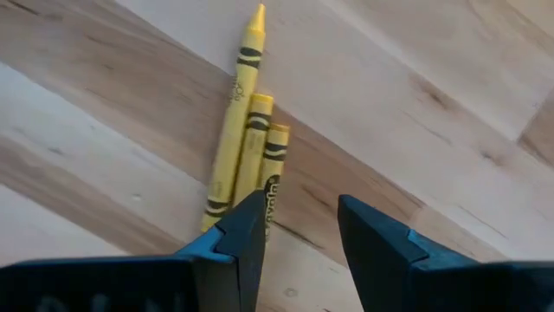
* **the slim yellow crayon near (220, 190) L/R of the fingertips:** left
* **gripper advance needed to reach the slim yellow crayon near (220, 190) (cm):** 0.5
